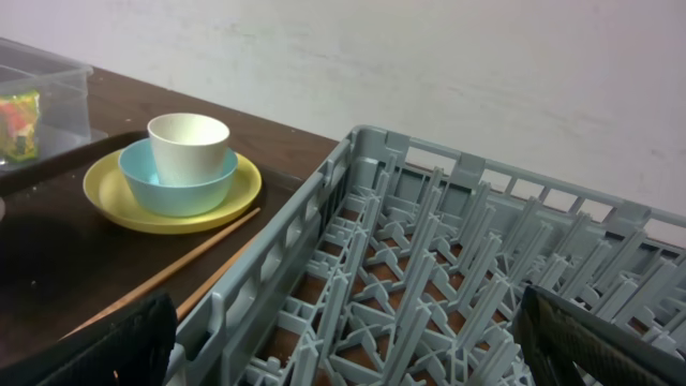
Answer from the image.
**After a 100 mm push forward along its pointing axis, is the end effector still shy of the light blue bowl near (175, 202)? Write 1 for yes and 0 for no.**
1

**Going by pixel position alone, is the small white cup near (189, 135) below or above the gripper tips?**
above

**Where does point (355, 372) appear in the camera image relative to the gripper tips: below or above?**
below

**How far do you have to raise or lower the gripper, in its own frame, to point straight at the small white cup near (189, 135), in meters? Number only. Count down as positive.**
0.028

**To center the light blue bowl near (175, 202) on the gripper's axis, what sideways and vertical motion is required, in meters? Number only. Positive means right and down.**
[-0.165, 0.082]

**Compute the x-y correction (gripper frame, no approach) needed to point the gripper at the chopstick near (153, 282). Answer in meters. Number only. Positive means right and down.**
[-0.156, 0.117]

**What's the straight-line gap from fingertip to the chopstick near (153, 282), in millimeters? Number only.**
250

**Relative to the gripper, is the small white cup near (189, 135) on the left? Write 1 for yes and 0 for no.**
1

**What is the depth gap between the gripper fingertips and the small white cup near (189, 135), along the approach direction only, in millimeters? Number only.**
287

